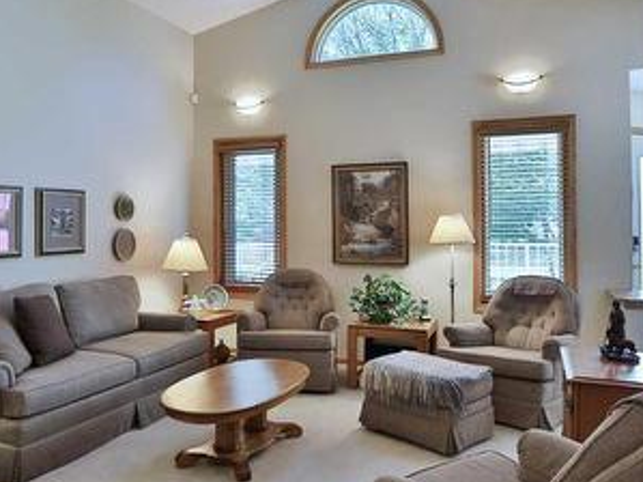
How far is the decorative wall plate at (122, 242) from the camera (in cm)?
542.6
